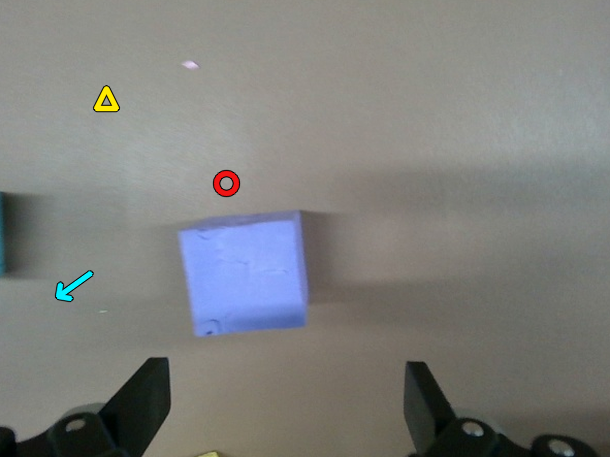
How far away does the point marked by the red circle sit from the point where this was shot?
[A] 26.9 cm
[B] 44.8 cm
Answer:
[A]
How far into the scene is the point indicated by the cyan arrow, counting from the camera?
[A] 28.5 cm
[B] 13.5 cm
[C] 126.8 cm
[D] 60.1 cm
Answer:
[A]
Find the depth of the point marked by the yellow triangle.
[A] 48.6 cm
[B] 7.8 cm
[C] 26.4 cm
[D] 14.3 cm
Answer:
[C]
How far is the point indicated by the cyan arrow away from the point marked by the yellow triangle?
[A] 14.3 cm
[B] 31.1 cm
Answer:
[A]
